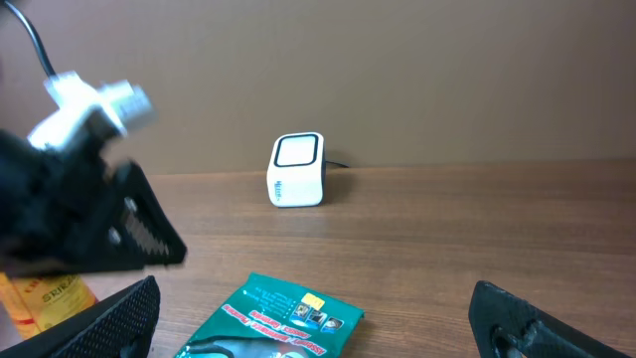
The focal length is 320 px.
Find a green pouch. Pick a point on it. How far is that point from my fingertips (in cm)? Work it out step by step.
Where the fingertips would meet: at (314, 296), depth ≈ 9.5 cm
Green pouch: at (276, 321), depth ≈ 30.1 cm
Forward = object depth - fingertip depth = 30.1 - 9.5 = 20.6 cm
Right of the fingertips ≈ -3.6 cm
Down from the fingertips ≈ 10.0 cm
Distance = √(forward² + right² + down²) = √(20.6² + (-3.6)² + 10.0²) = 23.2 cm
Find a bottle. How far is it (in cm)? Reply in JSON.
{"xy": [43, 299], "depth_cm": 27.0}
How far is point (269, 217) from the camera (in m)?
0.51
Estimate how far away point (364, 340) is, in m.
0.29
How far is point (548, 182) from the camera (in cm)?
48.9
